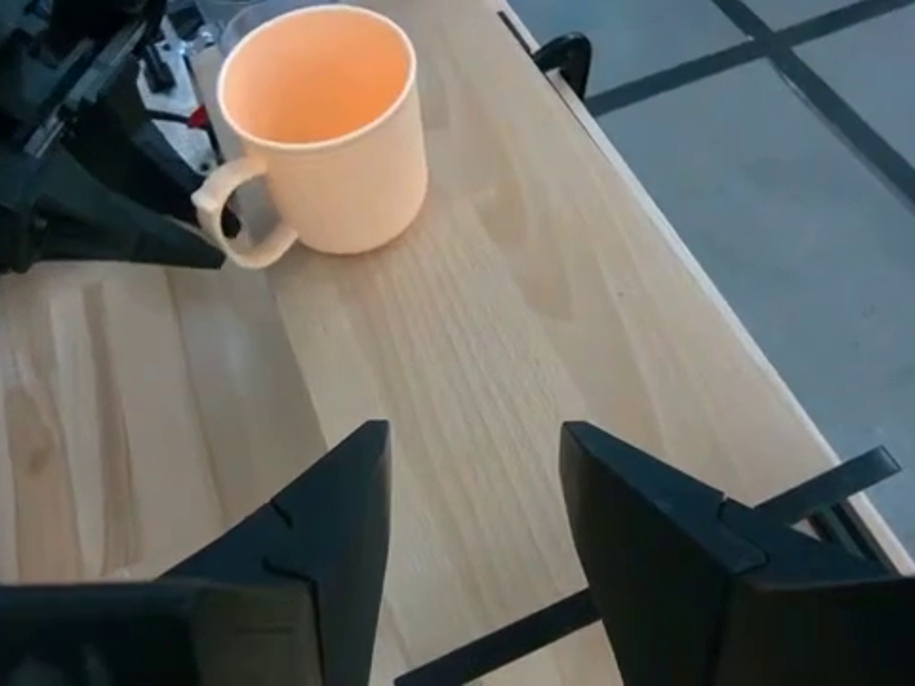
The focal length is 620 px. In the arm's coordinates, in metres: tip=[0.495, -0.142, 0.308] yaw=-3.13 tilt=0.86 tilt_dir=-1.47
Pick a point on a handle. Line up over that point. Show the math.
Handle: pixel (237, 172)
Where the gripper would land: (497, 577)
Gap right in the image: about -0.101 m
Gap up in the image: about 0.148 m
Image right, in the arm's axes = (cos(yaw), sin(yaw)) = (cos(-3.13), sin(-3.13)) = (-1.000, -0.012)
Image up, in the arm's axes = (-sin(yaw), cos(yaw)) = (0.012, -1.000)
Move = gap right * image right + gap up * image up = -0.101 * (-1.000, -0.012) + 0.148 * (0.012, -1.000) = (0.103, -0.147) m
New position = tip + move = (0.495, -0.142) + (0.103, -0.147) = (0.598, -0.289) m
Distance to move = sqrt(0.103^2 + (-0.147)^2) = 0.179 m
Lined up before the move (within 0.02 m)? 0.179 >= 0.02, so no
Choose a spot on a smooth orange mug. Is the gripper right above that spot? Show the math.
Smooth orange mug: pixel (317, 92)
Where the gripper would land: (497, 577)
Gap right in the image: about -0.076 m
Gap up in the image: about 0.207 m
Image right, in the arm's axes = (cos(yaw), sin(yaw)) = (cos(-3.13), sin(-3.13)) = (-1.000, -0.012)
Image up, in the arm's axes = (-sin(yaw), cos(yaw)) = (0.012, -1.000)
Move = gap right * image right + gap up * image up = -0.076 * (-1.000, -0.012) + 0.207 * (0.012, -1.000) = (0.078, -0.206) m
New position = tip + move = (0.495, -0.142) + (0.078, -0.206) = (0.573, -0.348) m
Distance to move = sqrt(0.078^2 + (-0.206)^2) = 0.220 m
Lined up (within 0.02 m)? 0.220 >= 0.02, so no
